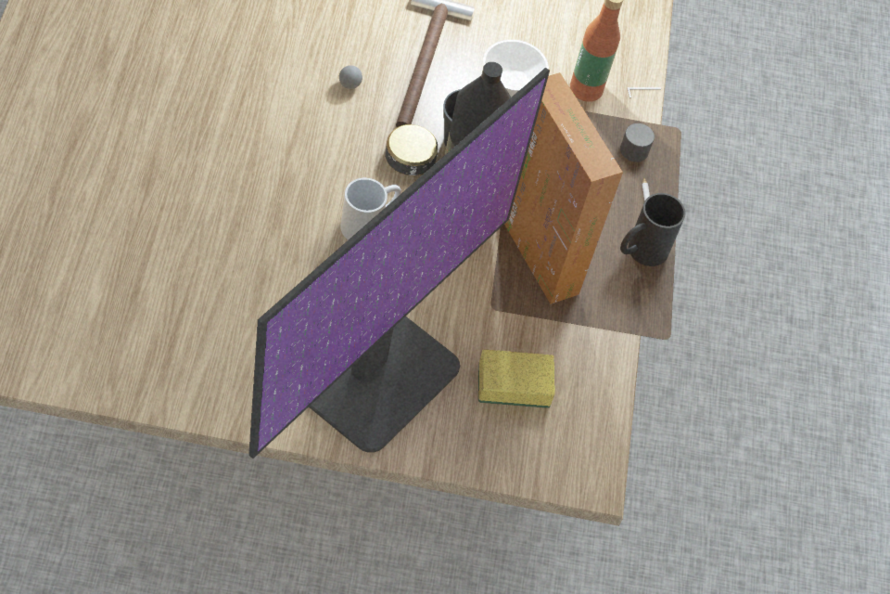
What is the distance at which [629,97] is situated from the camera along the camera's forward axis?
2.856 m

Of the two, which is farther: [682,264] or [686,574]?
[682,264]

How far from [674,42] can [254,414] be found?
76.72 inches

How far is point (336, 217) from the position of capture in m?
2.637

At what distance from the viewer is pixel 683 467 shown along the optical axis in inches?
124.48

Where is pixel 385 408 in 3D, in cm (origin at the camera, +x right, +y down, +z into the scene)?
(-8.9, 16.6, 244.7)

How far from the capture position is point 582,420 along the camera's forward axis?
249.1 cm

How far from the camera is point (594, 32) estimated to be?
2716mm

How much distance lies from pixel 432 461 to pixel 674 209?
57.9 cm

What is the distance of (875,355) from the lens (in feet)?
11.030

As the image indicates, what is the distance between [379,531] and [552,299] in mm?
663

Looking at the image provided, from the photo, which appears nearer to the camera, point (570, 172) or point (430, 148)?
point (570, 172)

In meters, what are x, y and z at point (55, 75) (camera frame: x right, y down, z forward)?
(-0.644, -0.365, 2.720)

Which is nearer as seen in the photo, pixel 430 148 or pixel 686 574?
pixel 430 148

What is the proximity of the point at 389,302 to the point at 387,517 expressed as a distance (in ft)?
2.746

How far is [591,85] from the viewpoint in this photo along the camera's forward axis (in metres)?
2.804

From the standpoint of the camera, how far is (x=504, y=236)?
2659 millimetres
